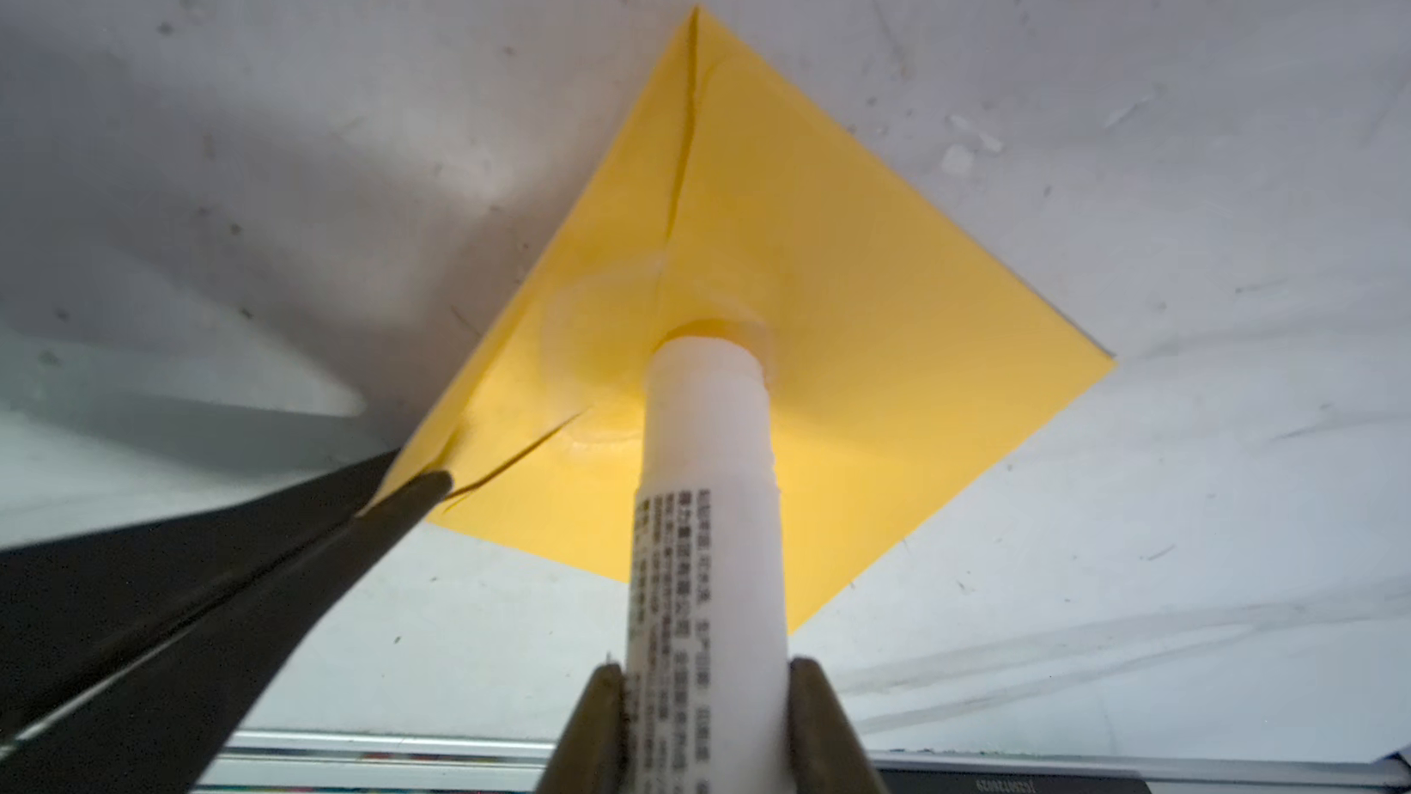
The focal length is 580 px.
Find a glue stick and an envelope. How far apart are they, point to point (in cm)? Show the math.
Glue stick: pixel (702, 467), depth ≈ 9.2 cm
Envelope: pixel (885, 326), depth ≈ 11.2 cm
Offset across the image ≈ 4.2 cm
Depth offset = 11.2 - 9.2 = 2.0 cm
Straight-line distance = sqrt(offset across the image^2 + depth offset^2) = sqrt(4.2^2 + 2.0^2) = 4.7 cm
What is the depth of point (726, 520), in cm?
8.9
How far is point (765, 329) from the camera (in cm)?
11.0
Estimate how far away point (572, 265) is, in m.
0.098
